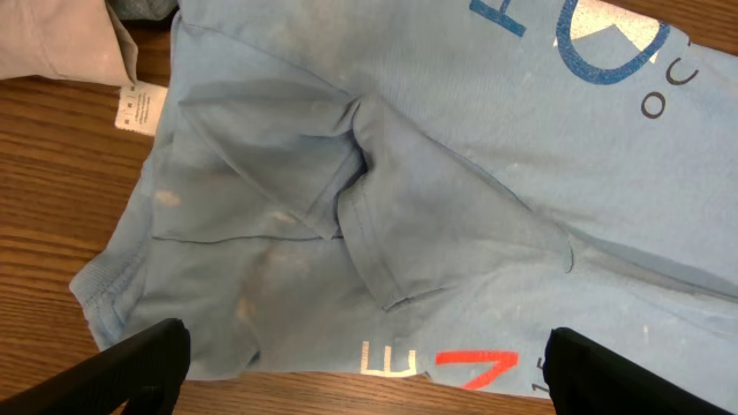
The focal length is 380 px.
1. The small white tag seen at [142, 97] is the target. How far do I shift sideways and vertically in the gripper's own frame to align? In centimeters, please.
left 12.0 cm / up 3.9 cm
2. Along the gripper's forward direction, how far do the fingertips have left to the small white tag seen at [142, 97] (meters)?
about 0.132 m
